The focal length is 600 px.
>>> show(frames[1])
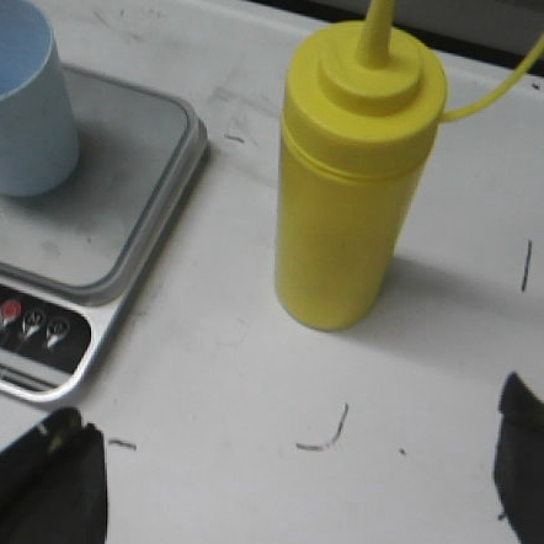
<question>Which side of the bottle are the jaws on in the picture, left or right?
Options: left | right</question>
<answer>left</answer>
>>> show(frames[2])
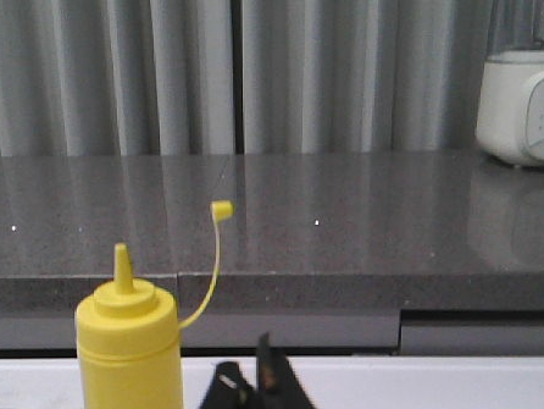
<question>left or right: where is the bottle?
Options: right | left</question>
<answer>left</answer>
